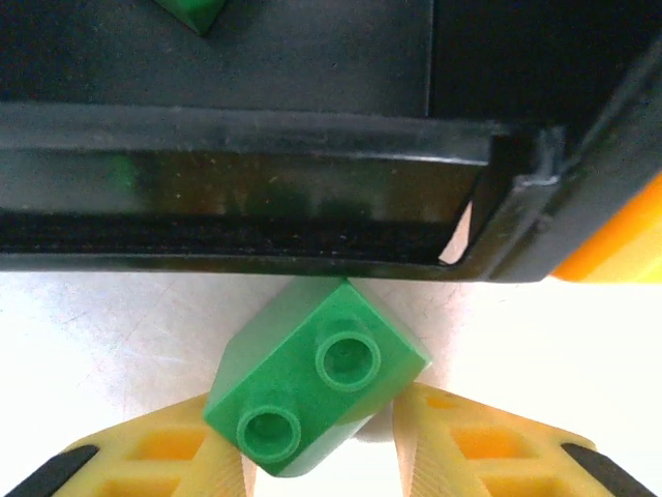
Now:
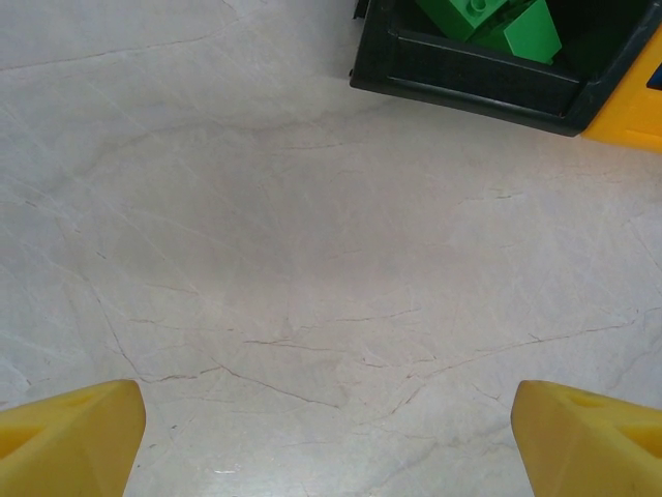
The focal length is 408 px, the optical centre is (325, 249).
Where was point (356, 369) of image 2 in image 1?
out of view
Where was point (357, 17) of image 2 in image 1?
out of view
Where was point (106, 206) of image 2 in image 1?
out of view
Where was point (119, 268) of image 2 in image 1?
out of view
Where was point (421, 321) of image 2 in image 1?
out of view
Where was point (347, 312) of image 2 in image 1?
out of view
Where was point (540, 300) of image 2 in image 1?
out of view
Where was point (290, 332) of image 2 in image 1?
out of view
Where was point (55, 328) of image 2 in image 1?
out of view
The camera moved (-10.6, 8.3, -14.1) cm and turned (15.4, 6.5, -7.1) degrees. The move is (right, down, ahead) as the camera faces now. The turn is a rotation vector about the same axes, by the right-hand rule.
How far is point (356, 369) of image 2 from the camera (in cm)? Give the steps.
In image 1: out of view, so can't triangulate
Depth ≈ 20.0 cm
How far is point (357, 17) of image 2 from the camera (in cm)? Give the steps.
In image 1: out of view, so can't triangulate
Depth ≈ 22.0 cm
